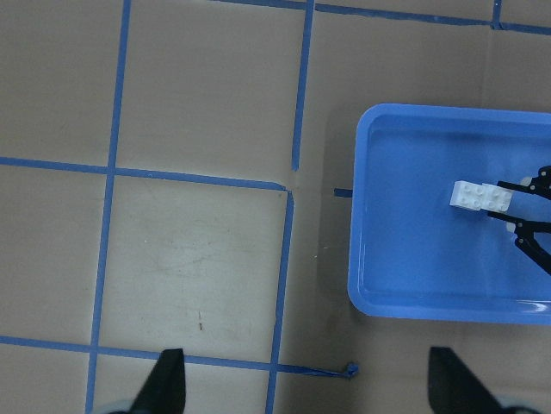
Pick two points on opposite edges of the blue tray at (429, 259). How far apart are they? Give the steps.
True span ≈ 26.1 cm
Opposite edges: (448, 319), (459, 108)
Apparent span = √((459 − 448)² + (319 − 108)²) = 211 px
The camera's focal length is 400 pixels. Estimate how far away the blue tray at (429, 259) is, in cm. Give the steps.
Depth = focal length × true span / apparent span = 400 × 26.1 / 211 = 49.5 cm
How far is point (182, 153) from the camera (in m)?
0.525
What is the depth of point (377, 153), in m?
0.524
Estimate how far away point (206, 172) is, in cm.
52.5
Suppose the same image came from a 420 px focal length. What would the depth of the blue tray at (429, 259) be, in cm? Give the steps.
Depth = focal length × true span / apparent span = 420 × 26.1 / 211 = 52.0 cm
